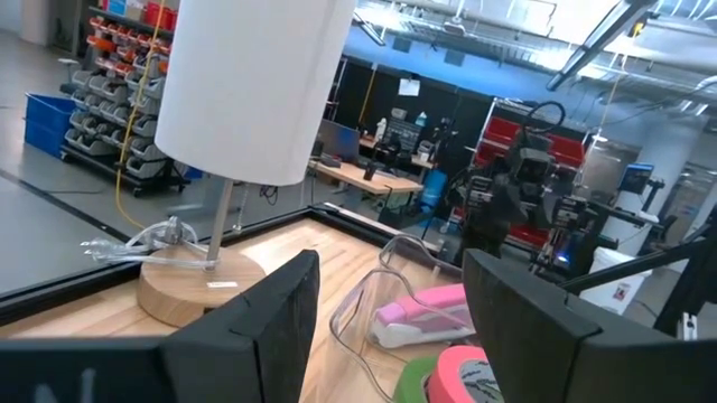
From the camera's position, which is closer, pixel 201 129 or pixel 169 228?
pixel 201 129

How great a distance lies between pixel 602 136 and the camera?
4573mm

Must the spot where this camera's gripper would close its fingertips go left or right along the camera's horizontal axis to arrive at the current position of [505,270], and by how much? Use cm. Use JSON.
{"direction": "right", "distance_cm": 2.5}

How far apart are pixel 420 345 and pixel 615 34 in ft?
15.016

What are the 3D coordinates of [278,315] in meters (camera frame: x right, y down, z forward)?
(-0.015, 0.021, 0.067)

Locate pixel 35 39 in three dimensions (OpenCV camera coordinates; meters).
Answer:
(-4.281, -2.166, 4.717)

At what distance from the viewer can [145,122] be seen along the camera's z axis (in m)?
2.886

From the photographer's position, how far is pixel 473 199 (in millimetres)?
597

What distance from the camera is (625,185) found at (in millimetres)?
3909

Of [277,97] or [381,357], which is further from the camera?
[381,357]

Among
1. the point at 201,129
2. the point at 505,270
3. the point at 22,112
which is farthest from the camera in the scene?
the point at 22,112

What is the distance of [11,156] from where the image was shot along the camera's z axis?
9.590ft

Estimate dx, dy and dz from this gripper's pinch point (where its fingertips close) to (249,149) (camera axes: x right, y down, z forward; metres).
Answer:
(-0.113, -0.070, 0.223)

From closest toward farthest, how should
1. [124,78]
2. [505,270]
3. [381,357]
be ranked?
[505,270], [381,357], [124,78]

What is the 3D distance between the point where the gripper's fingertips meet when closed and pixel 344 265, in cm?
55.1

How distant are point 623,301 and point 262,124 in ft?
14.066

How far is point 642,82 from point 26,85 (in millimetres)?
7150

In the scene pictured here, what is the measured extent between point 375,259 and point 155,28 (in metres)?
2.943

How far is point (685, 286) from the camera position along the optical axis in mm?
628

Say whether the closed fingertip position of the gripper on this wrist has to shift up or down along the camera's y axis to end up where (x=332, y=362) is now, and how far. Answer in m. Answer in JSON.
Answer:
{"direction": "down", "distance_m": 0.149}

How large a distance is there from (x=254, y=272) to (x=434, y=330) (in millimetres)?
243

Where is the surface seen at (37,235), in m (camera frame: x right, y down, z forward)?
(-1.848, 0.177, 2.045)

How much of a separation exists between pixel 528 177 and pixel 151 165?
10.157 ft

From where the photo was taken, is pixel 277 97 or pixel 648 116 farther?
pixel 648 116

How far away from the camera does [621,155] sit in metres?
4.303

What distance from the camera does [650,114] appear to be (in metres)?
4.380

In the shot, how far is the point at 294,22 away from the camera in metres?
0.306
